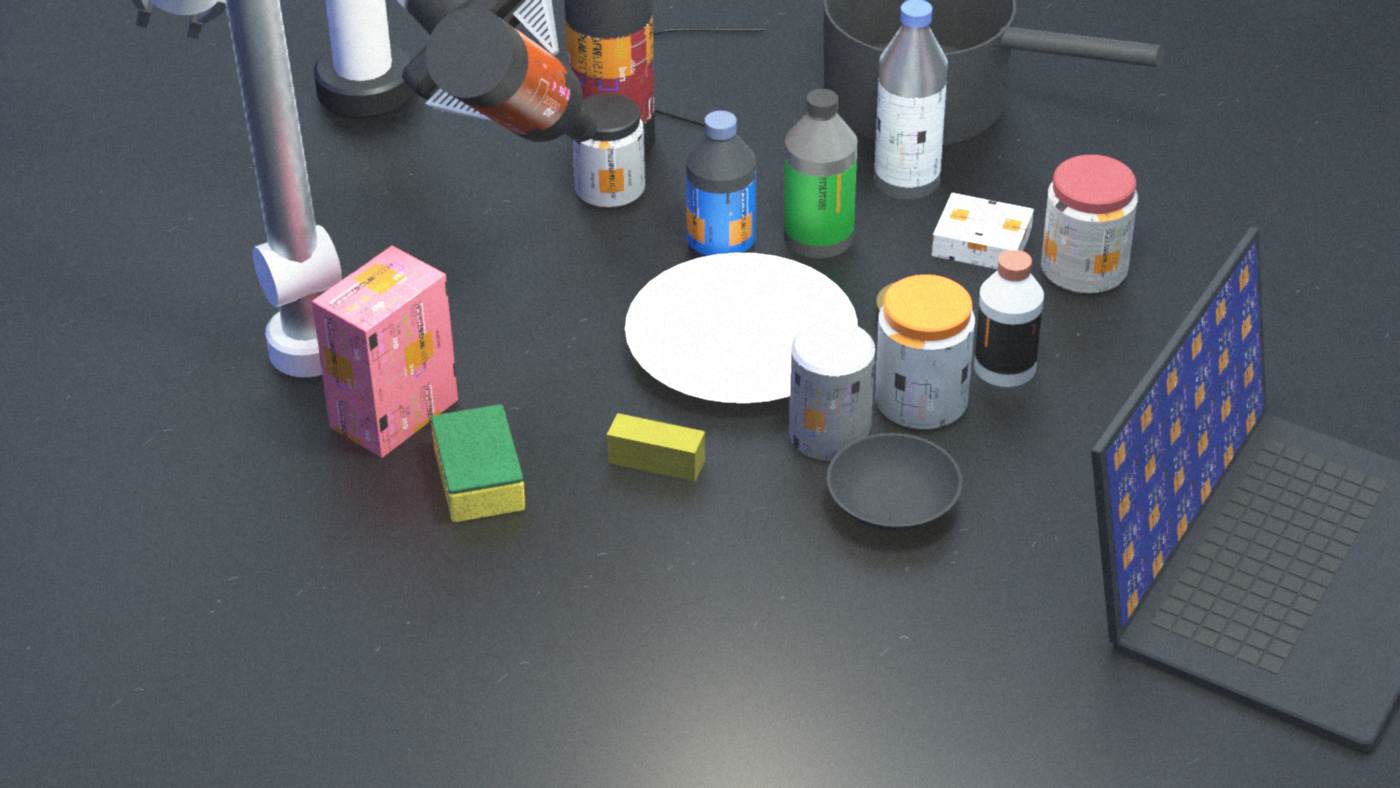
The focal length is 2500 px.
**Question:** Compared with the jar at pixel (611, 153), is the spot at (1169, 461) closer to the camera?
**Answer:** yes

**Question:** Tell me the distance from the viewpoint to the can at pixel (830, 387). No need to be exact.
**Answer:** approx. 2.2 m

**Question:** what is distance of the bowl at pixel (894, 481) to the camera
No need to be exact.
**Answer:** approx. 2.2 m

**Question:** So how far away from us is the spot at (322, 144) in this picture? No need to be exact.
**Answer:** approx. 2.6 m

